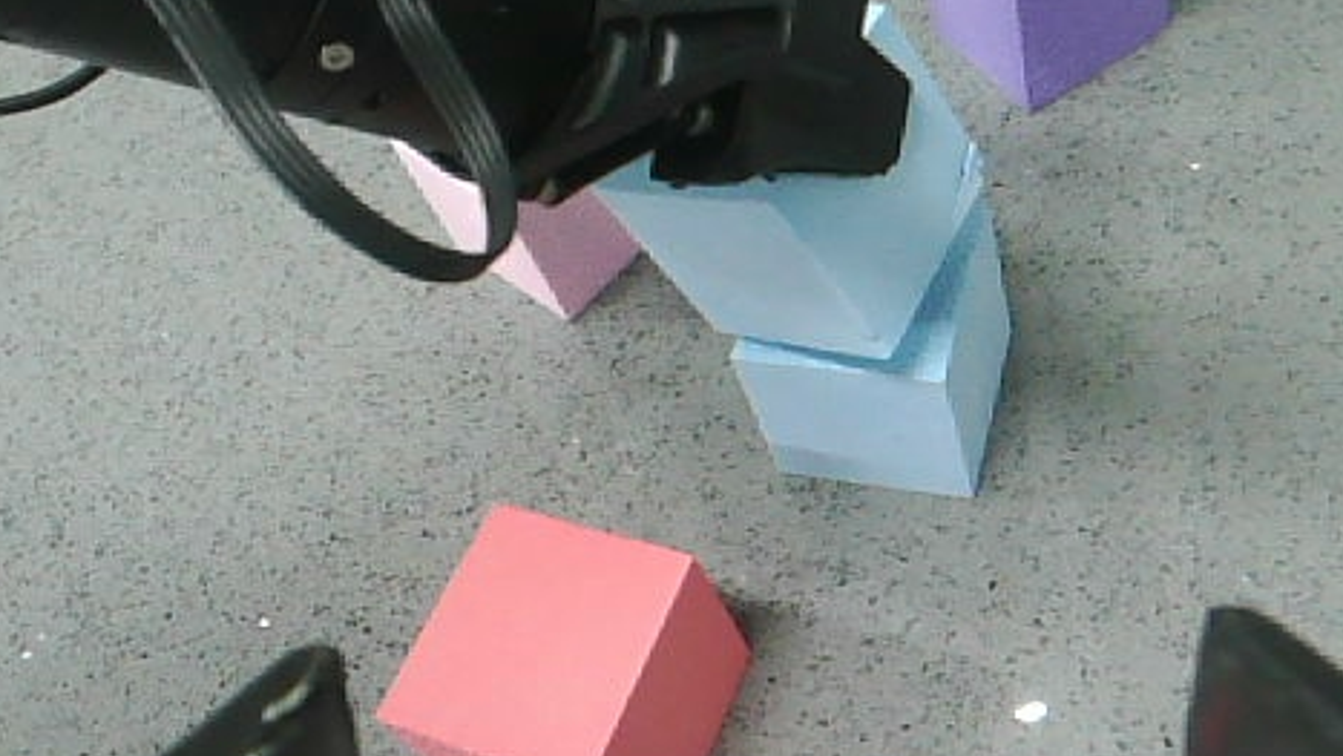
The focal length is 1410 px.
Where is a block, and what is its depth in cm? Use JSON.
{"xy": [573, 668], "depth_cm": 33.5}
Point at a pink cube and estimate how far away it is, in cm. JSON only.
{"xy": [567, 251], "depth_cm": 46.2}
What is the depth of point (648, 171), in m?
0.30
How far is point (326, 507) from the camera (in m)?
0.46
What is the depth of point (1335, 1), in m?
0.48
